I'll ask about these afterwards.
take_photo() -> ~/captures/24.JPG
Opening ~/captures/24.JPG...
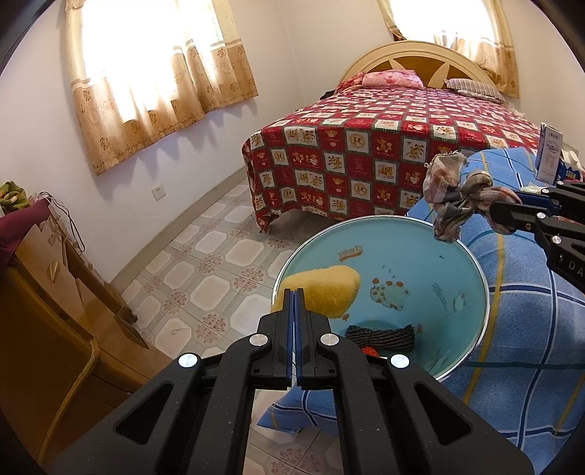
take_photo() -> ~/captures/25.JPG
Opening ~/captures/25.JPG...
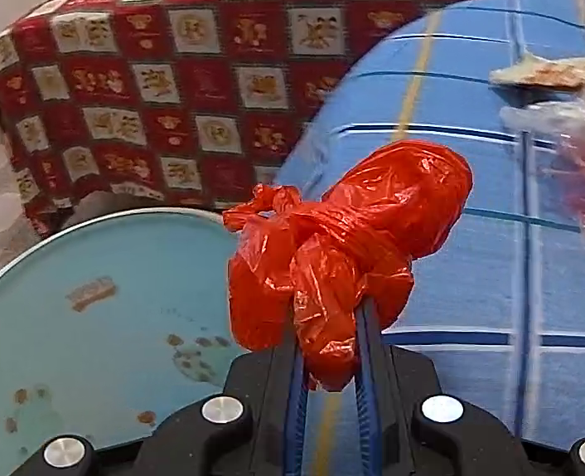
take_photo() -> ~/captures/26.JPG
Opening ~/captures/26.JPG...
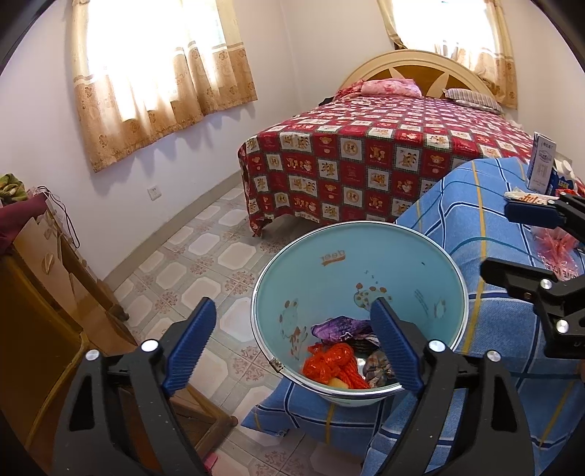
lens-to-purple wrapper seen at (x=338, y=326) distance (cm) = 35.0
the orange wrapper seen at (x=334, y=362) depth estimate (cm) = 30.0
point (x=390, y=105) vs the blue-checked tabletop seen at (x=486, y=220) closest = blue-checked tabletop seen at (x=486, y=220)
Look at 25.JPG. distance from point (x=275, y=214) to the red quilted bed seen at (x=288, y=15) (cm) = 63.7
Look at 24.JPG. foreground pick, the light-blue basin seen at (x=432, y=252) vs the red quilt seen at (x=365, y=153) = light-blue basin
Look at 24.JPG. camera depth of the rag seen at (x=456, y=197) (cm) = 14.3
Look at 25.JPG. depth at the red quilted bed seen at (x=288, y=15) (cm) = 69.0
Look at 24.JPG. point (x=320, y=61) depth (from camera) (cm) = 205.2
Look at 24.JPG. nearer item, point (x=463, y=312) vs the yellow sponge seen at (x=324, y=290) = yellow sponge seen at (x=324, y=290)
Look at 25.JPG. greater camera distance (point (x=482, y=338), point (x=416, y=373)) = point (x=482, y=338)
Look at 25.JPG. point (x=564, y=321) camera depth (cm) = 19.1
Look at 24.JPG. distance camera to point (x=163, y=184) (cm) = 133.9
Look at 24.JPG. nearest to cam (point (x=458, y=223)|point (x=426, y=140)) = point (x=458, y=223)
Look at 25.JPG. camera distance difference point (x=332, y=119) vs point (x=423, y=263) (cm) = 12.9
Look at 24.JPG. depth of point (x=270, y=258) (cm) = 113.6
